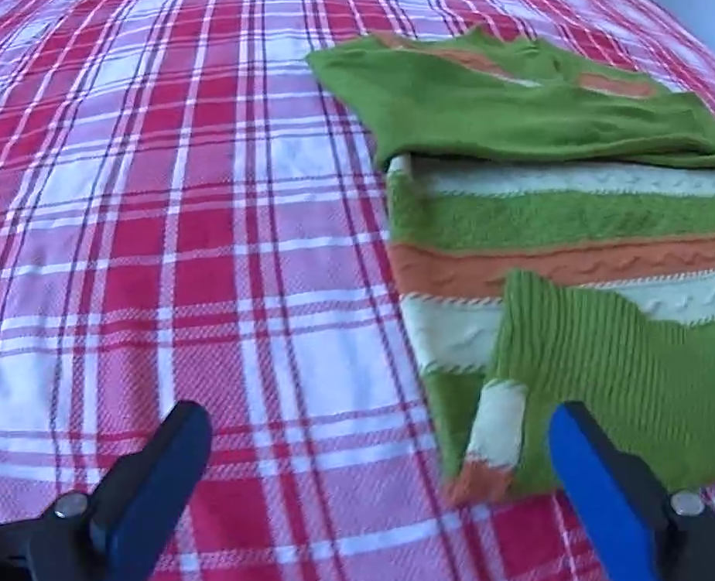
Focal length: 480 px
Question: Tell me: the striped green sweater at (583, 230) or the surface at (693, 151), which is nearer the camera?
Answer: The striped green sweater at (583, 230).

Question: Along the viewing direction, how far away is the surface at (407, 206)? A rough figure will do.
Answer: 10 inches.

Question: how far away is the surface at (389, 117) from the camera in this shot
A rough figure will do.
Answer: 12 inches.

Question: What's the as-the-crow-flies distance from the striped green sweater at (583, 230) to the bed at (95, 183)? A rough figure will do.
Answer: 13 inches.

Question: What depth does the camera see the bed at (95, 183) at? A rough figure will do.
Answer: 11 inches.

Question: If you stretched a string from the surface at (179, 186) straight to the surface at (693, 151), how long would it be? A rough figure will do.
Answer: 17 inches.

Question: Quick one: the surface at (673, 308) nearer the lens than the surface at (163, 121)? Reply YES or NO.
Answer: YES.

